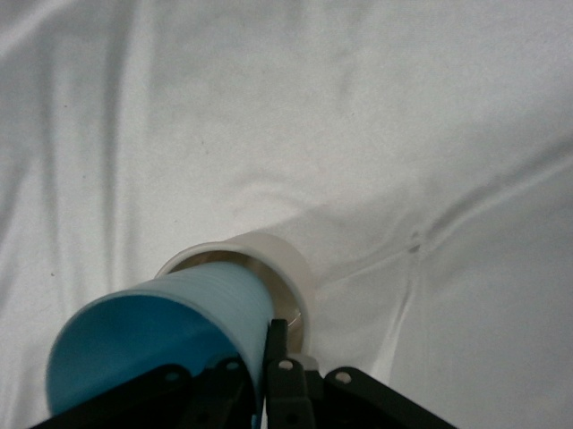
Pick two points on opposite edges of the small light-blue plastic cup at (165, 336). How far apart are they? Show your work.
Actual size ≈ 8.6 cm
Endpoints: (56, 339), (265, 334)
Apparent size = sqrt((265 - 56)^2 + (339 - 334)^2) = 209 px
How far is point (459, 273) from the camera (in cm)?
24.7
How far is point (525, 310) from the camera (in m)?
0.242
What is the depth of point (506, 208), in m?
0.239
